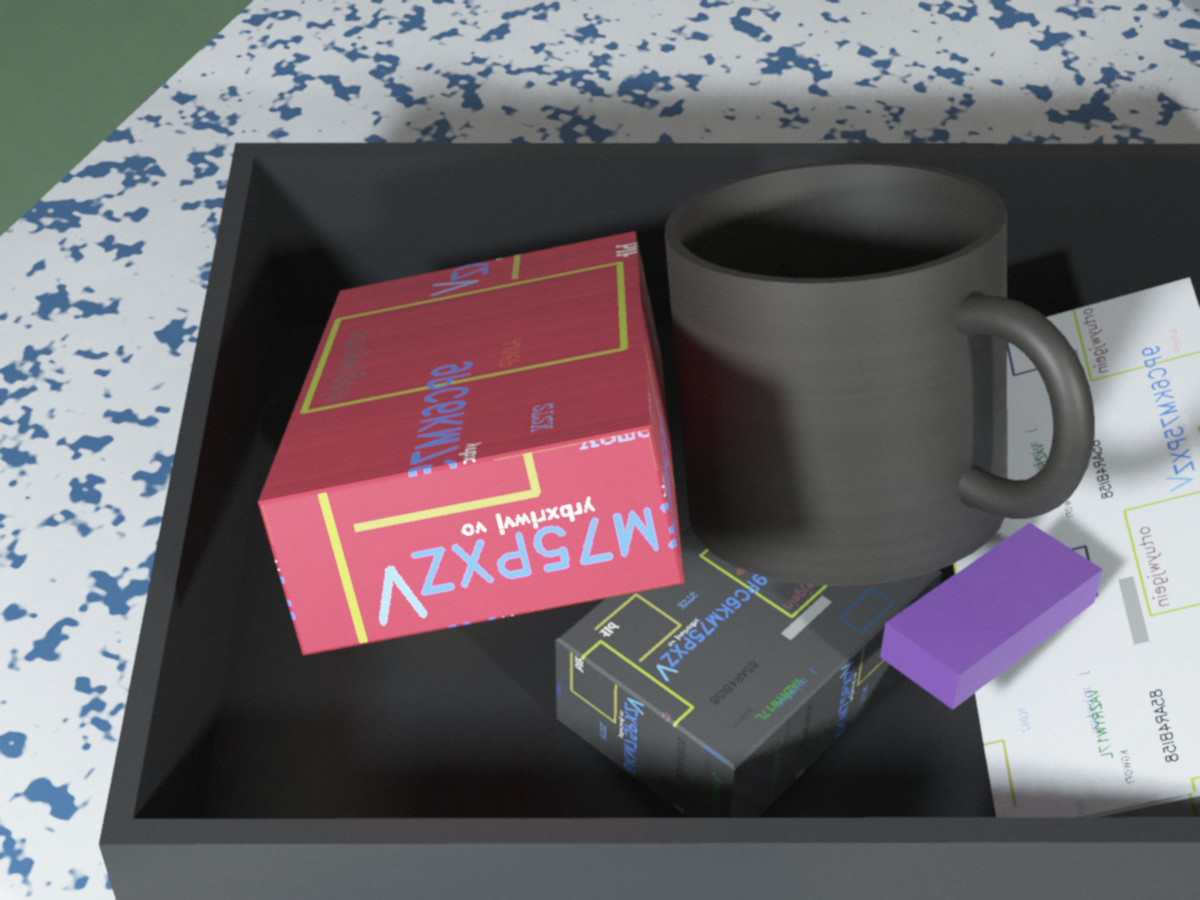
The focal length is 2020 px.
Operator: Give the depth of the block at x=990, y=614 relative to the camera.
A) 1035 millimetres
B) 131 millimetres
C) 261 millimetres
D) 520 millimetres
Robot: D)
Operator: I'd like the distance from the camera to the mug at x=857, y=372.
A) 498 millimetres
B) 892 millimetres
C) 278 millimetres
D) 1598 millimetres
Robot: A)
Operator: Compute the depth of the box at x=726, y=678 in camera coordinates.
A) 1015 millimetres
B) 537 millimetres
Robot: B)
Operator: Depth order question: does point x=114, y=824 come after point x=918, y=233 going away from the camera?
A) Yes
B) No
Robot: B)
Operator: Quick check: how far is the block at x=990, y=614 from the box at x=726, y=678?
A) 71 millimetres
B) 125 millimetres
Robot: A)
